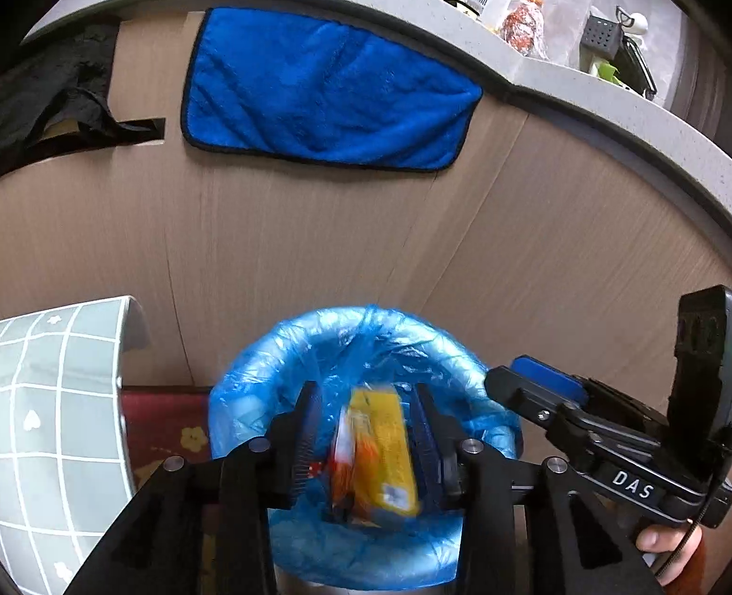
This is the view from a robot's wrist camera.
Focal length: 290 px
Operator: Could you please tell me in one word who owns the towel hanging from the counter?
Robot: Unknown
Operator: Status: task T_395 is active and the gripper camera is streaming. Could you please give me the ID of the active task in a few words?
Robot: Task T_395
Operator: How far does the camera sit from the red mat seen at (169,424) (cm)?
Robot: 52.7 cm
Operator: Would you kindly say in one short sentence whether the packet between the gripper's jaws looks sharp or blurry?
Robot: The packet between the jaws looks blurry.
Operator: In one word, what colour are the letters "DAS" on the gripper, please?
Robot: White
